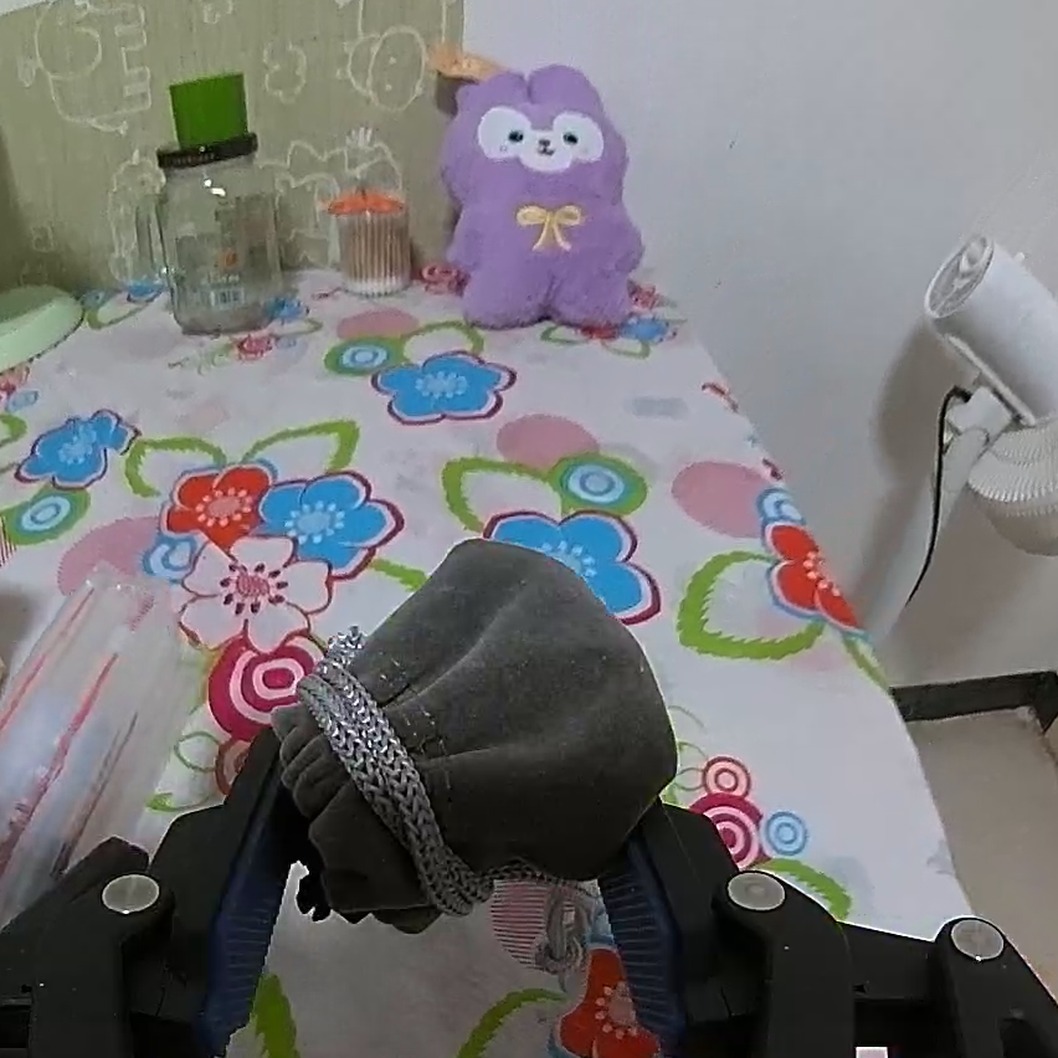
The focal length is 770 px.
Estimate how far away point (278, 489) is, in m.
0.368
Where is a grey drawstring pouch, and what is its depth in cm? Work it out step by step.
Position in the image: (519, 702)
Endpoints: (294, 798), (647, 664)
Size in pixels = sqrt((647 - 294)^2 + (798 - 664)^2) = 378 px
Real size ≈ 5.0 cm
Depth = focal length * real size / size in pixels = 770 * 5.0 / 378 = 10.2 cm
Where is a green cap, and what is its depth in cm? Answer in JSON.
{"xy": [209, 108], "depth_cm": 42.8}
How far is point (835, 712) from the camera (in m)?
0.253
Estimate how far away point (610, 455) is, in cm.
38.5
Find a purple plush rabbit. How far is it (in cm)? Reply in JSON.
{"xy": [533, 158], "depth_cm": 47.7}
